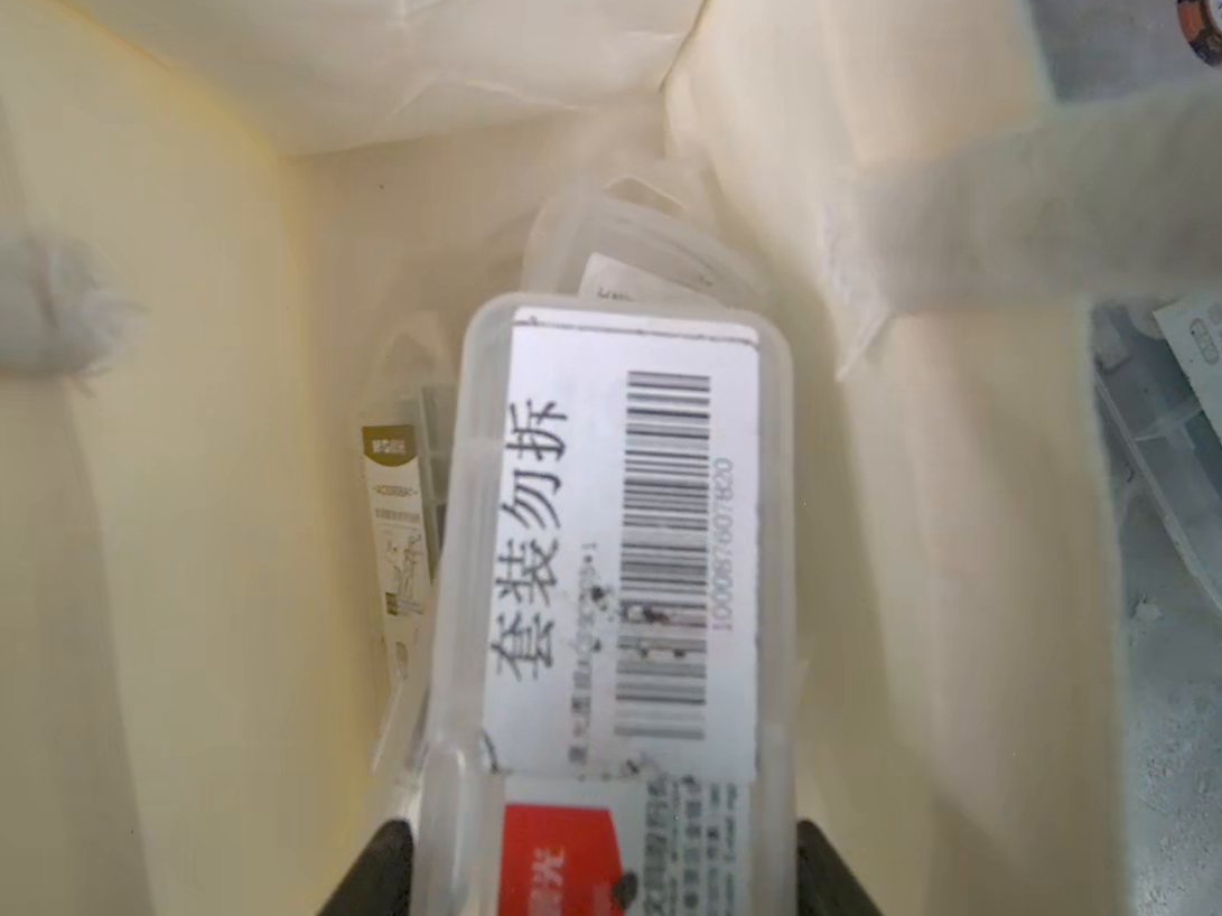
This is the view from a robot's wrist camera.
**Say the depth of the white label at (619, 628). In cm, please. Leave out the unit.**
7.6

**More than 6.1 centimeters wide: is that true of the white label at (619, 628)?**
No

